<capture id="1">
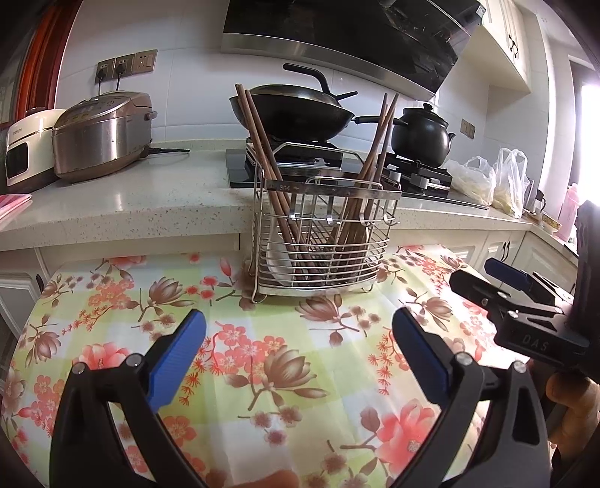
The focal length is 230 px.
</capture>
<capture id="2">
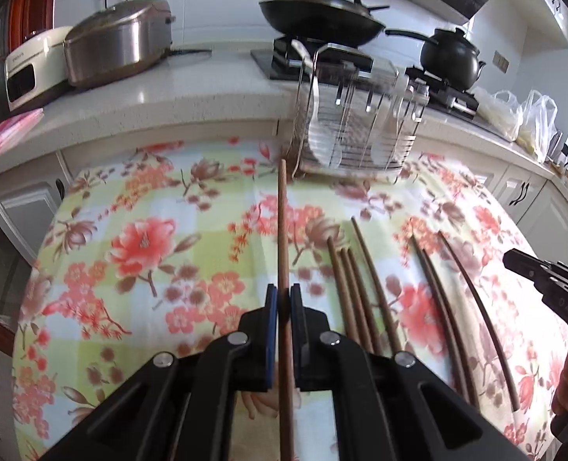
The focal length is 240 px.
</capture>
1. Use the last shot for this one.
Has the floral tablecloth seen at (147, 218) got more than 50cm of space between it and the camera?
no
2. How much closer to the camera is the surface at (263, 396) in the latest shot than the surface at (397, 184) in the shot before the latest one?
10.1cm
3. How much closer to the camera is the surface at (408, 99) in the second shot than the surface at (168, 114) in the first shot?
40.2cm
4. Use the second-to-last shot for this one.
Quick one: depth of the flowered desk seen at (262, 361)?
about 19.9cm
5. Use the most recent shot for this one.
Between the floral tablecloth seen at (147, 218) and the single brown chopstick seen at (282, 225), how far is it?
about 17.5cm
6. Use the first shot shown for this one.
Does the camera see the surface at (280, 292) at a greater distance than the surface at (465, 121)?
no
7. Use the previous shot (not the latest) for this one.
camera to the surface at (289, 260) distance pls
about 24.4cm
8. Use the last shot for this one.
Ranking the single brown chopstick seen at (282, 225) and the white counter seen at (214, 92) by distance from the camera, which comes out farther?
the white counter
